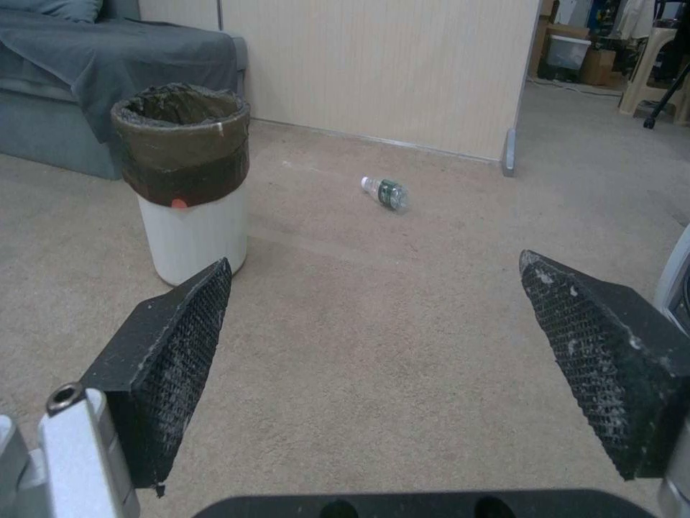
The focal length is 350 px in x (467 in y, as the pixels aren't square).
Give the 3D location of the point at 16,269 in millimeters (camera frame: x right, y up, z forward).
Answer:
(-652, -12, 690)

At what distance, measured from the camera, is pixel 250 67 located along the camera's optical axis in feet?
5.097

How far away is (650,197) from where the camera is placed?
124.7cm

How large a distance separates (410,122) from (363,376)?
1.090 m

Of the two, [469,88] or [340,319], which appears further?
[469,88]

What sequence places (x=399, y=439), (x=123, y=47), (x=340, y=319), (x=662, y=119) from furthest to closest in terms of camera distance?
(x=662, y=119)
(x=123, y=47)
(x=340, y=319)
(x=399, y=439)

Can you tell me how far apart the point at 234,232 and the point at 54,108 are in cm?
73.7

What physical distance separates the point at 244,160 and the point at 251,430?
15.66 inches

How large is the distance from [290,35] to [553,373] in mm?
1354

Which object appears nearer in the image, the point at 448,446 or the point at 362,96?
the point at 448,446

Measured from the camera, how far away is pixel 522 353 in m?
0.612

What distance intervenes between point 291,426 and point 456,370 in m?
0.276

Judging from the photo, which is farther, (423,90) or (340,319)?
(423,90)

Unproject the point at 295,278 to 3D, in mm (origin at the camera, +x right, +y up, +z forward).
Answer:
(-103, -27, 731)

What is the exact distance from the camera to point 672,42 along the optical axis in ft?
7.347

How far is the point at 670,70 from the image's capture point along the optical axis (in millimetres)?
2281

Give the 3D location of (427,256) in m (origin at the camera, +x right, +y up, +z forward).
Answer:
(0.197, 0.008, 0.836)

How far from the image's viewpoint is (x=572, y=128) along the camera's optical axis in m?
1.935

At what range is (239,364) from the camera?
0.548 meters

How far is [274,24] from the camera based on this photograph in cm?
146.1

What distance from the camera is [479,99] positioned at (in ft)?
4.420

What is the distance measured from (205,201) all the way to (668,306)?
83.3 centimetres

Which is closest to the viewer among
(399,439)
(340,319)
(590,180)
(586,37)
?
(399,439)
